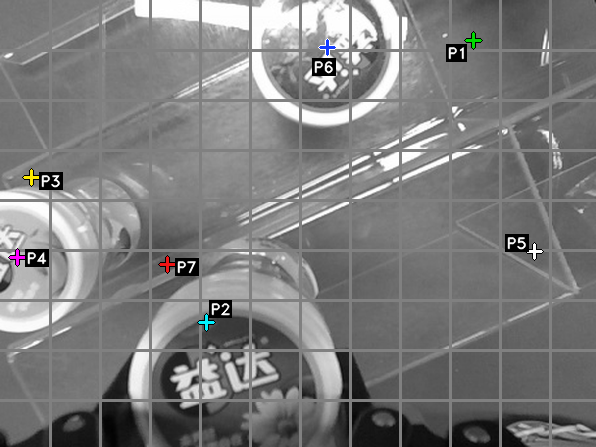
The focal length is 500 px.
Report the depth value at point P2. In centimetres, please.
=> about 12.2 cm
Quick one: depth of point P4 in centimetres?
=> about 18.4 cm
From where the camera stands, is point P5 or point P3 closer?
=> point P5
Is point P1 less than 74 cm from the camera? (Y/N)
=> Y
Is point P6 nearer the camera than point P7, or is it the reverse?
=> point P6
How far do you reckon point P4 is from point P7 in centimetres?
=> about 17.2 cm
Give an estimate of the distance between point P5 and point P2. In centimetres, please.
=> about 15.1 cm
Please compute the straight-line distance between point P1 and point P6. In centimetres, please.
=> about 20.2 cm
